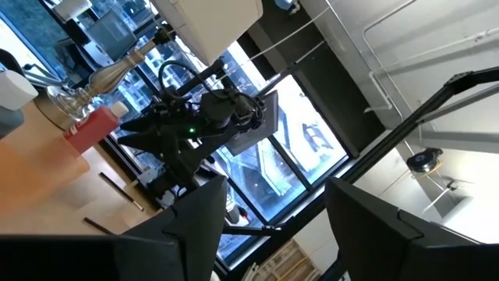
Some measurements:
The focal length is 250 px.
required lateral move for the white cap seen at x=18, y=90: left
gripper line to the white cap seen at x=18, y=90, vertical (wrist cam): up: 25 millimeters
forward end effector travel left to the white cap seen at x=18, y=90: 113 millimeters
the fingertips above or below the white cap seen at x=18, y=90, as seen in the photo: below
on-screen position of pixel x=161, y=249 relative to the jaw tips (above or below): below
